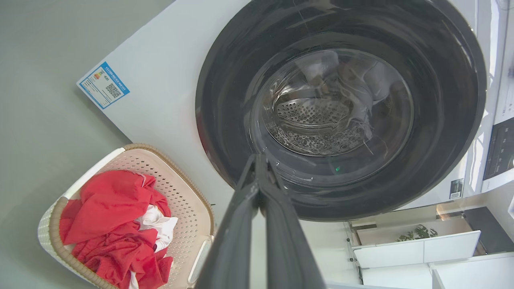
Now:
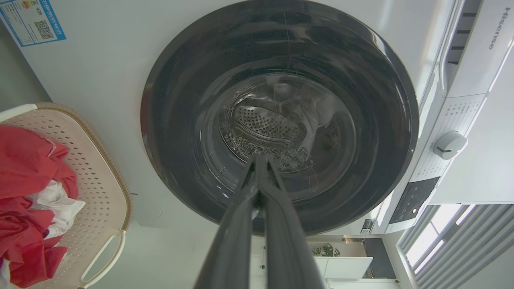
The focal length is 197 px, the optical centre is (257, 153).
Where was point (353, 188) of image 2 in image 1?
[425, 149]
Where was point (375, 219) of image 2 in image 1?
[463, 178]
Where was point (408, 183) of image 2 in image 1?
[493, 126]
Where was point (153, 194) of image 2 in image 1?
[226, 201]
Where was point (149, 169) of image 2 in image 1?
[217, 180]
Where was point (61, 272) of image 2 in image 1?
[173, 278]
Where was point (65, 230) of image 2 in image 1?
[168, 243]
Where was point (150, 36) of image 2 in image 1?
[190, 67]
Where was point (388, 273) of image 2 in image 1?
[505, 245]
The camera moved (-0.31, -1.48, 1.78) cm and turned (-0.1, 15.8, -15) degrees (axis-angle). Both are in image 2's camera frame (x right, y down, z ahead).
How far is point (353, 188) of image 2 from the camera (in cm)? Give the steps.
Same point in image 1: (425, 149)
Lens distortion: small
With the camera's turn undone = (425, 149) rotated by (0.1, -15.8, 15) degrees = (344, 180)
Parallax in x = 344 − 353 = -9 px, too small to triangulate
Depth ≈ 39.5 cm
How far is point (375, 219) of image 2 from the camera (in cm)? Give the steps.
Same point in image 1: (463, 178)
Lens distortion: too large to triangulate
Depth ≈ 49.6 cm
